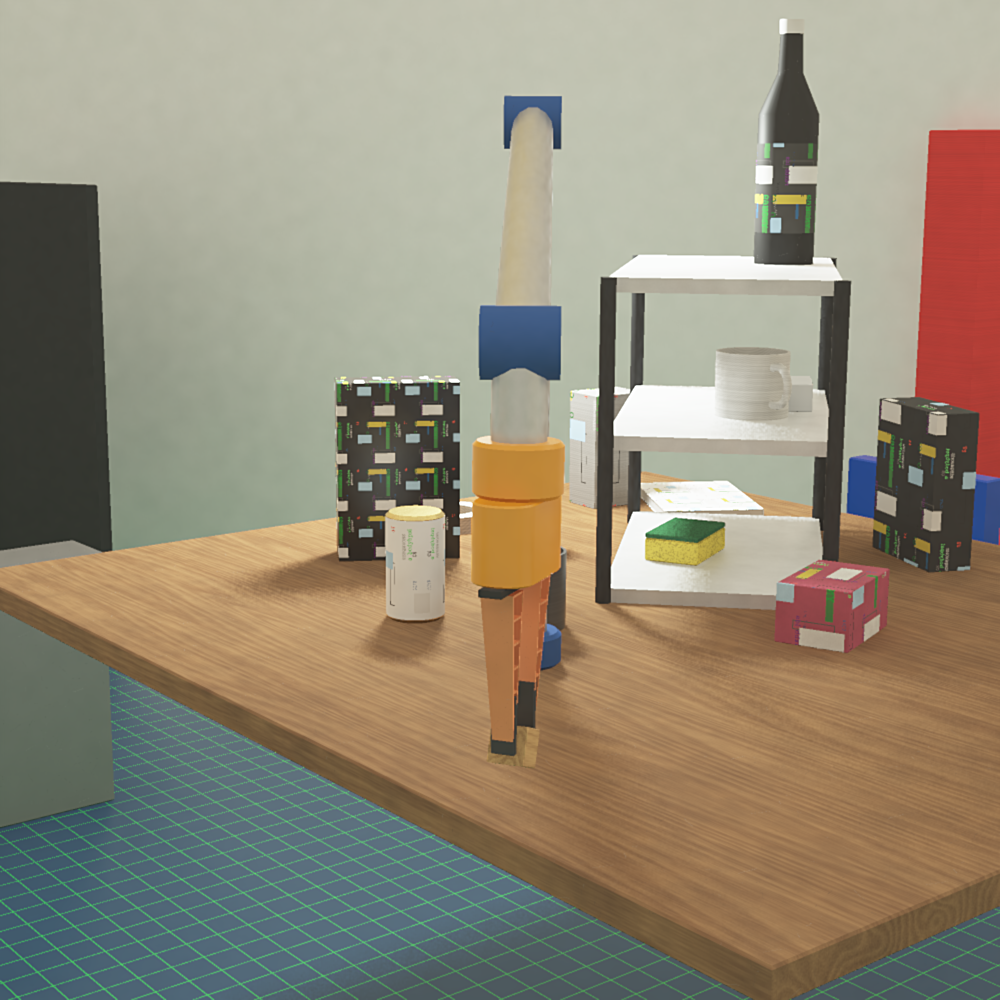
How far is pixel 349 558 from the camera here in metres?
2.17

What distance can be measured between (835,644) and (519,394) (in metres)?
0.72

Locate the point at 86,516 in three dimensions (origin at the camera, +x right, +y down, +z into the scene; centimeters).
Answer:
(-110.7, 4.4, 453.5)

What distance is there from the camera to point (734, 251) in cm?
520.1

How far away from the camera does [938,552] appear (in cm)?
212.7

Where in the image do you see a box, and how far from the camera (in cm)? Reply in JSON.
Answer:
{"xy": [925, 483], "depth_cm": 212.5}

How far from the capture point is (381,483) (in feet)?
7.08

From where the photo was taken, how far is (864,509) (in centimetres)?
427.5

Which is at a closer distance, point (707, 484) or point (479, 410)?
point (707, 484)

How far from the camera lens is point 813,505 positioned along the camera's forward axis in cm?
236.3

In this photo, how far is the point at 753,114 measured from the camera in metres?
5.12

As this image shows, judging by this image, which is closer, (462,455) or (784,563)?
(784,563)

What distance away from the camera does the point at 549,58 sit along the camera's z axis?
5120 mm

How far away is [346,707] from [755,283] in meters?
0.68

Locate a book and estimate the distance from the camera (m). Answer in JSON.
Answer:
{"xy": [698, 498], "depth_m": 2.506}

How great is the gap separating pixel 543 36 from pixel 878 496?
3.21m

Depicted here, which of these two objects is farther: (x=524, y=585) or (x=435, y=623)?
(x=435, y=623)

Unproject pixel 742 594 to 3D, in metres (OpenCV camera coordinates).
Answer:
(0.280, 0.109, 1.952)

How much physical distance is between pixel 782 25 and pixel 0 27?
3.72 meters
